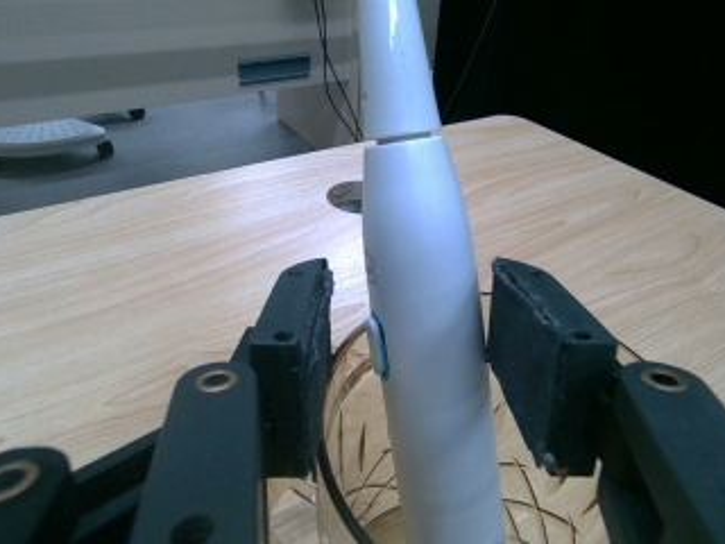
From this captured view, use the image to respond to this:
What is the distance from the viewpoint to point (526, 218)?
35.6 cm

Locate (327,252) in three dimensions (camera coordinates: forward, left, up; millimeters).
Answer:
(308, 22, 12)

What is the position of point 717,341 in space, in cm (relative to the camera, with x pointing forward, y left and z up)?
(26.4, -19.2, -3.7)

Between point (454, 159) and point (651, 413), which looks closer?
point (651, 413)

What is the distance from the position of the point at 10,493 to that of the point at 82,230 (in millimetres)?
300

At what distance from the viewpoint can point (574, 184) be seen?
404 millimetres

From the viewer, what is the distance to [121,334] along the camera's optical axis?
243mm

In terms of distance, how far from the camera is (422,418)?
9.4 centimetres

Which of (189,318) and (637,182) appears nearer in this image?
(189,318)

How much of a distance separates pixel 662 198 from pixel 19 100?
4.076 ft

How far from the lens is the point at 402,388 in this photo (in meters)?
0.09

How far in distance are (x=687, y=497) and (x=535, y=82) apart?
1.41 metres

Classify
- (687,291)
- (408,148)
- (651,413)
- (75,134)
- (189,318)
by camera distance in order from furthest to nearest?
1. (75,134)
2. (687,291)
3. (189,318)
4. (408,148)
5. (651,413)

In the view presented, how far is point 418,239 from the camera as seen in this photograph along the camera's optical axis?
88 mm

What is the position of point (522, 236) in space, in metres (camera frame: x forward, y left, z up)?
(0.335, -0.109, 0.024)

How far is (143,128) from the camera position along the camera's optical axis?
184.1 centimetres

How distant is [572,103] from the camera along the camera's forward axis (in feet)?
4.00

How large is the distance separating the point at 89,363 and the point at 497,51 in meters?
1.30

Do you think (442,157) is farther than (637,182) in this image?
No

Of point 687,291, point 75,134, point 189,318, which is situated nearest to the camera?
point 189,318

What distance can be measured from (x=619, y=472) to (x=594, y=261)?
10.84 inches

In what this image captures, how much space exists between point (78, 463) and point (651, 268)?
331 mm

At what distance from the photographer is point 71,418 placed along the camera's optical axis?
203 mm
